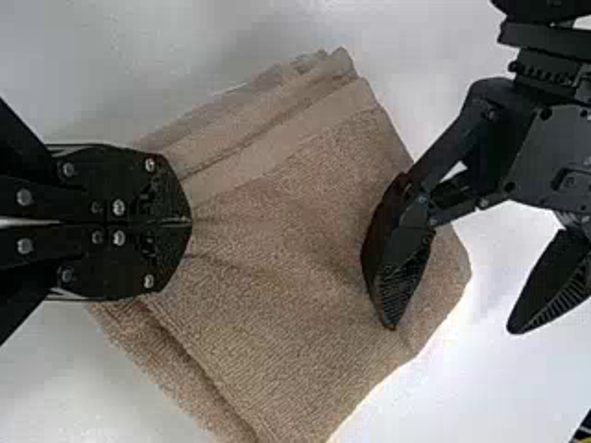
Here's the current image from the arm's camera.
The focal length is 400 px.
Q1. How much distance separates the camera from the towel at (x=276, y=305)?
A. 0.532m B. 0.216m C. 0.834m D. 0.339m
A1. B. 0.216m

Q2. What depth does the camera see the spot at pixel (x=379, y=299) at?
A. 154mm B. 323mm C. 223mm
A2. C. 223mm

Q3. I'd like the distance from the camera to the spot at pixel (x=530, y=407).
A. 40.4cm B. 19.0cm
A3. A. 40.4cm

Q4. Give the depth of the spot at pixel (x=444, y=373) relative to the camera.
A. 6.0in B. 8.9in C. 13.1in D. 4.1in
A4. C. 13.1in

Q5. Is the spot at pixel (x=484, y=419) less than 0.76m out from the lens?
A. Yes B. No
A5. A. Yes

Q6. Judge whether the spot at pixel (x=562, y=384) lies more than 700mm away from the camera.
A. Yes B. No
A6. B. No

